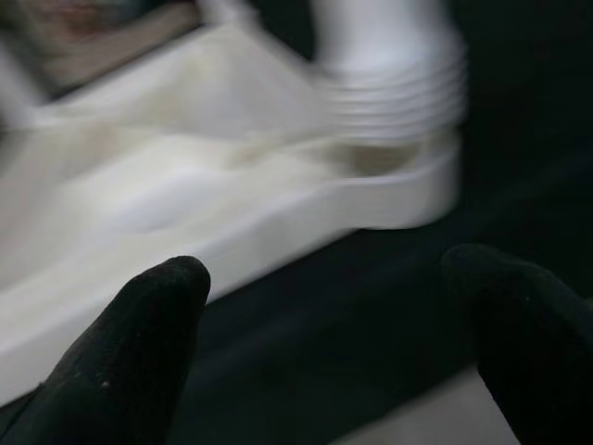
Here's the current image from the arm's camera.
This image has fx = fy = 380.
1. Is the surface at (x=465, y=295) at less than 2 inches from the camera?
Nope.
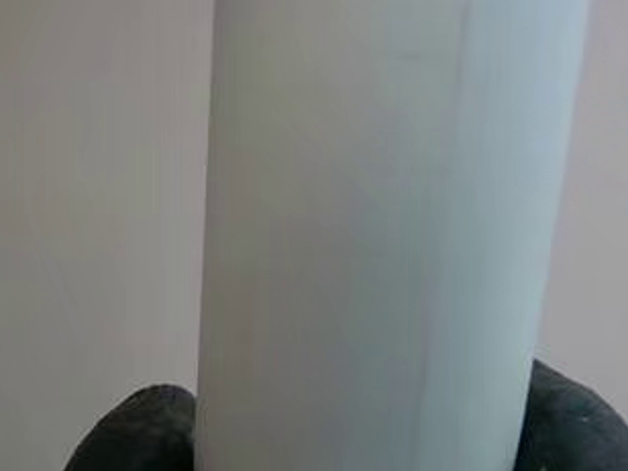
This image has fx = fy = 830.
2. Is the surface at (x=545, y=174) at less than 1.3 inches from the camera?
Nope.
